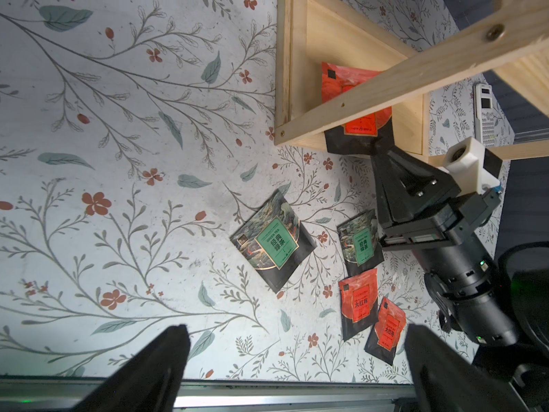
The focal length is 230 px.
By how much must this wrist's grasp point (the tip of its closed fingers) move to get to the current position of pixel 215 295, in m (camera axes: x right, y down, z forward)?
(-0.070, 0.039, 0.156)

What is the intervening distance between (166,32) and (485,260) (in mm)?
353

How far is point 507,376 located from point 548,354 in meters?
0.045

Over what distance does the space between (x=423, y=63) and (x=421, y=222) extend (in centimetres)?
11.5

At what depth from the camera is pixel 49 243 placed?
192 millimetres

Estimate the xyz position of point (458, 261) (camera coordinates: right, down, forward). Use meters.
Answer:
(0.163, 0.046, 0.189)

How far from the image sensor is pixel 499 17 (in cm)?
9.0

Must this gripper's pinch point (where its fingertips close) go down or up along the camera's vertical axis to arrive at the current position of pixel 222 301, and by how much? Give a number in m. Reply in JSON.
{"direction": "down", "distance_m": 0.047}

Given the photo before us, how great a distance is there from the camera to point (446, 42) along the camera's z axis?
10.8 centimetres

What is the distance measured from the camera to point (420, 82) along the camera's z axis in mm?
120

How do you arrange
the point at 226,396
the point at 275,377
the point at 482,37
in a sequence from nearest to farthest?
the point at 482,37 < the point at 226,396 < the point at 275,377

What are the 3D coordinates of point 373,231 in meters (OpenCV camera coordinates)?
(0.159, 0.038, 0.355)

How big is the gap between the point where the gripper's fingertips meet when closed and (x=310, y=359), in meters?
0.264

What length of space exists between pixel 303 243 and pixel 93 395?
0.810 ft

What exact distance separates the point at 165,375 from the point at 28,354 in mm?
184

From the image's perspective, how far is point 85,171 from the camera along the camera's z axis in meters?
0.201

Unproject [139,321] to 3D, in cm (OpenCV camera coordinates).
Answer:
(-12.1, 9.8, 22.1)

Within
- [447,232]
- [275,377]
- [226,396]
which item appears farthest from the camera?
[275,377]

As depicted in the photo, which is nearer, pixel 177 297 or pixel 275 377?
pixel 177 297

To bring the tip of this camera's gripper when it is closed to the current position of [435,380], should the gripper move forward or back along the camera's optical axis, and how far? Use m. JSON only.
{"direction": "back", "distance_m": 0.023}

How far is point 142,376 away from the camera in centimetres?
7.3

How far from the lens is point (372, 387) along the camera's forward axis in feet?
1.222

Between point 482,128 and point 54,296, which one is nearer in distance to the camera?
point 54,296

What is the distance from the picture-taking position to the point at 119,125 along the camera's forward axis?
0.210m

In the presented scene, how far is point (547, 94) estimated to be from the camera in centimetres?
12.0

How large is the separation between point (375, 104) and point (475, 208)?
116 millimetres

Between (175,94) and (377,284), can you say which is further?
(377,284)
